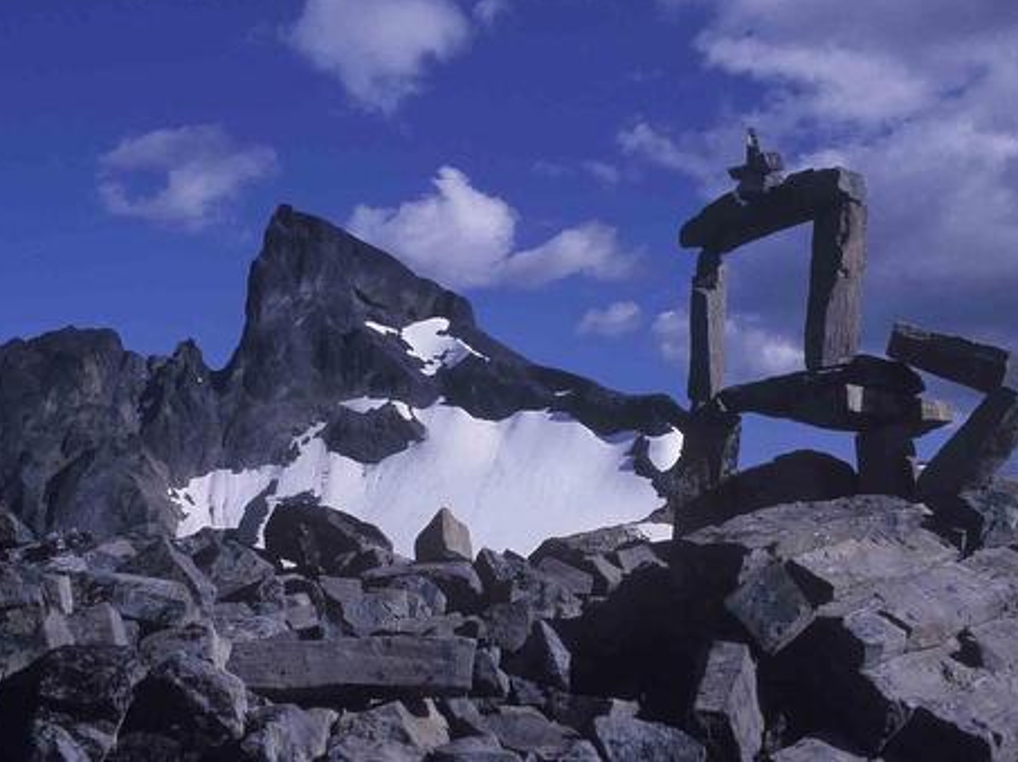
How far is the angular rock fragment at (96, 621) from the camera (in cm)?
789.5
